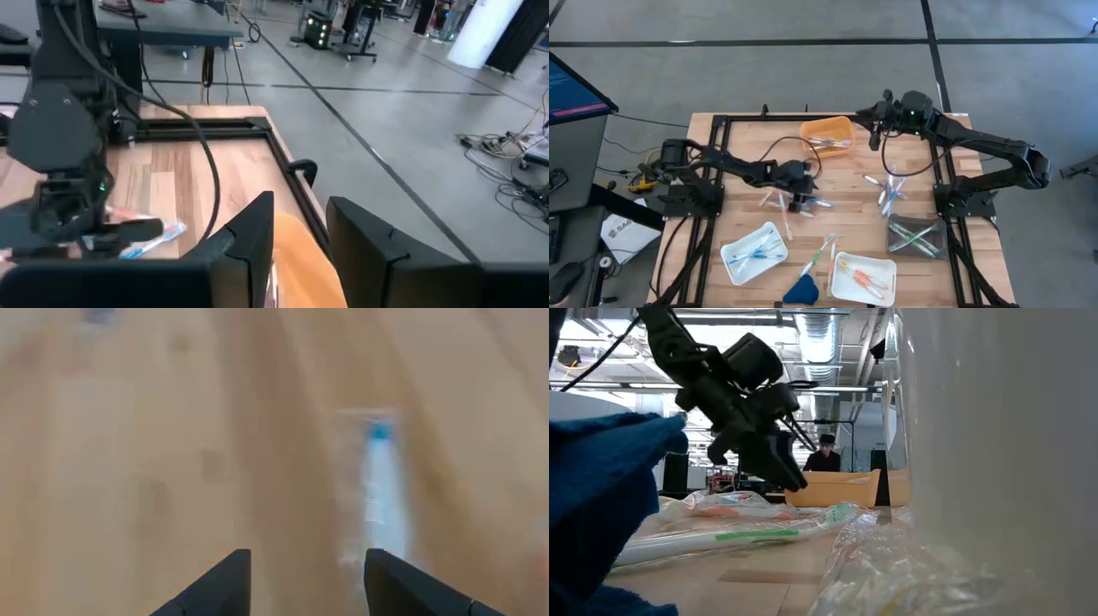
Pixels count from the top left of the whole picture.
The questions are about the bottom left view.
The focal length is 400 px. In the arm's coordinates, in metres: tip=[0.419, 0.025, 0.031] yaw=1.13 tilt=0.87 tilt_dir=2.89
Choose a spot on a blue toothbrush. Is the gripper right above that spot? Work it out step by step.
Blue toothbrush: at (377, 499)
Where the gripper would land: (330, 595)
Gap right in the image ≈ 0.021 m
Gap up in the image ≈ 0.036 m
Image right, in the arm's axes = (cos(yaw), sin(yaw)) = (cos(1.13), sin(1.13)) = (0.427, 0.904)
Image up, in the arm's axes = (-sin(yaw), cos(yaw)) = (-0.904, 0.427)
Move = gap right × image right + gap up × image up = 0.021 × (0.427, 0.904) + 0.036 × (-0.904, 0.427) = (-0.024, 0.034) m
Goal = tip + move = (0.419, 0.025) + (-0.024, 0.034) = (0.395, 0.059) m
Length of the move = √((-0.024)² + 0.034²) = 0.042 m
Lined up (within 0.02 m)? 0.042 ≥ 0.02, so no
